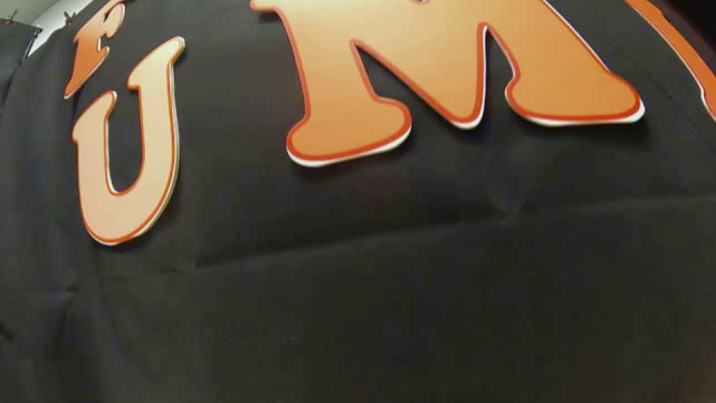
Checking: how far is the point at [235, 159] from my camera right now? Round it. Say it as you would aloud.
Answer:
Thirty-six centimetres.
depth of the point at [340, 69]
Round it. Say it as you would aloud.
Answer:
Thirty-three centimetres.
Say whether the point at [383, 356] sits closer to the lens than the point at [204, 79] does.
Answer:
Yes.
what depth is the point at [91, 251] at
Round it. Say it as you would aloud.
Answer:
Forty-one centimetres.
